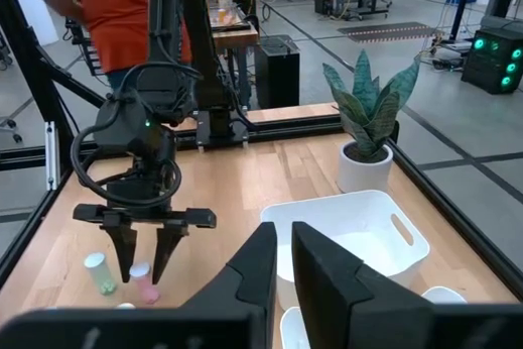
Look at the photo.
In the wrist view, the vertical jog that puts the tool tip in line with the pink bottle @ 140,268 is 8.0 inches down.
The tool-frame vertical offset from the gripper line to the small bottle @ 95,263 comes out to 7.8 inches down.
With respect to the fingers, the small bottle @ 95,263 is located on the left.
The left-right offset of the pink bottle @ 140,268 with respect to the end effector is 6.4 inches to the left.
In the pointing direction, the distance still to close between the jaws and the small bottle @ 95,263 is 10.5 inches.
